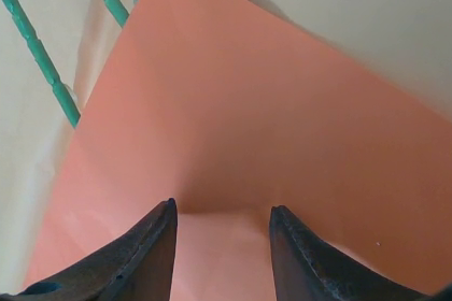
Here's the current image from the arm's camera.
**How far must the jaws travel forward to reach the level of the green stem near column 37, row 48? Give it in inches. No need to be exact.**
Something like 4 inches.

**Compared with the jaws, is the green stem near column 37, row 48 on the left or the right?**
Should be left.

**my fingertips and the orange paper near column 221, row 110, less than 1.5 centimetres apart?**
no

